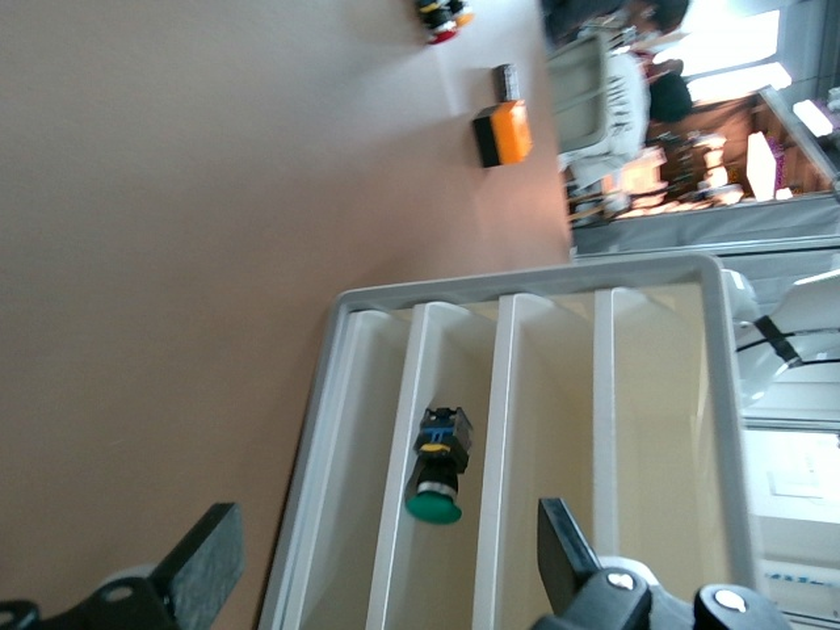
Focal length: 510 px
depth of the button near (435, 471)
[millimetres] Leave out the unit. 351
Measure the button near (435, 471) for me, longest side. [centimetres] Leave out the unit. 8
